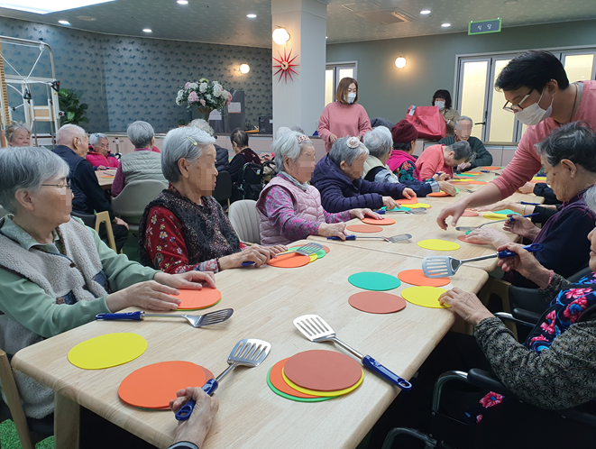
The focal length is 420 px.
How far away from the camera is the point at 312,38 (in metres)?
6.03

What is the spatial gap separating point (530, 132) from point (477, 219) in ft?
1.80

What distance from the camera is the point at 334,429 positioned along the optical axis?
720mm

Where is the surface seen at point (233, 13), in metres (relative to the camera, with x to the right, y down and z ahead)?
(-1.14, -3.71, 7.32)

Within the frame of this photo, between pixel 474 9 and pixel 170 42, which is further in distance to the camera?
pixel 170 42

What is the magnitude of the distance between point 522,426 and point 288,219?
1.31m

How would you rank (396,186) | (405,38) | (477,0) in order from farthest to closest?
(405,38), (477,0), (396,186)

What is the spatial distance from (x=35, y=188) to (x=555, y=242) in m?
1.91

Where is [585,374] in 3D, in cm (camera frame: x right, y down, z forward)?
(63, 33, 91)

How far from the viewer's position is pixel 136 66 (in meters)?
9.78

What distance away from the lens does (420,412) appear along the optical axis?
4.60 ft

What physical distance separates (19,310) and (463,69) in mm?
9611

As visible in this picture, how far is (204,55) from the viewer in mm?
10320

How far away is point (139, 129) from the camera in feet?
12.3

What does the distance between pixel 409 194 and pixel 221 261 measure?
6.17ft

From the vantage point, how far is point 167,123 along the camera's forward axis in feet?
34.3

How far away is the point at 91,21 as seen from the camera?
815 centimetres

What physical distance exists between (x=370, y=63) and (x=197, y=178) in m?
9.08

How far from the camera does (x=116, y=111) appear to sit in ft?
32.4

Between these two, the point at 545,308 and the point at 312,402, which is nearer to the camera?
the point at 312,402

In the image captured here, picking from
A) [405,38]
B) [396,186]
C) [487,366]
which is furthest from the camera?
[405,38]

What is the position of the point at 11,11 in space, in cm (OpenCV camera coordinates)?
(-521, -387, 754)
